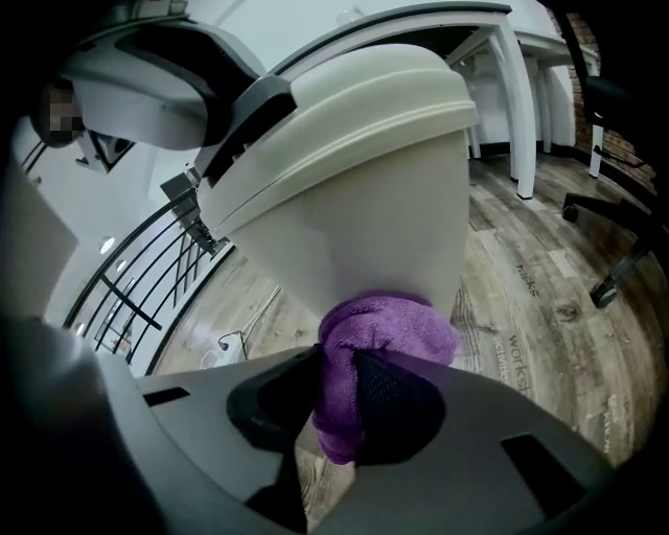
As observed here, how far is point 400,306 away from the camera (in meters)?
0.101

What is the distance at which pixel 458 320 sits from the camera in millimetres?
297

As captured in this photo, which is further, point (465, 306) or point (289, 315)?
point (289, 315)

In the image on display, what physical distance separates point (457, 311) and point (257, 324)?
69.4 centimetres

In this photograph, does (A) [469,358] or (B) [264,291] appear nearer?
(A) [469,358]

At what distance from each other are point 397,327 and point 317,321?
1.366ft

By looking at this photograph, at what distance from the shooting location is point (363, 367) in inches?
3.30

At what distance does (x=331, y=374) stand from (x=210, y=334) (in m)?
1.016

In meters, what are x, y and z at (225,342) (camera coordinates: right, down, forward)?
(-0.502, 0.325, 0.579)

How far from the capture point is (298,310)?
21.70 inches

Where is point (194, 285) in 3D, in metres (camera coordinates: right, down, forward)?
(-1.714, 0.198, 1.507)

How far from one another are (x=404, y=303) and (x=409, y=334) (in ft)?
0.071

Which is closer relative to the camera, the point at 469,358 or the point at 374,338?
the point at 374,338

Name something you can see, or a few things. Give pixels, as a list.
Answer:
- trash bin [376, 210]

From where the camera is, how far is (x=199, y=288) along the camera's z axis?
1.474 metres

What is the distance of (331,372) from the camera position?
0.291 feet

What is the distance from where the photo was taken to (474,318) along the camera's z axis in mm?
280

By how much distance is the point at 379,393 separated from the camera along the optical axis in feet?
0.224
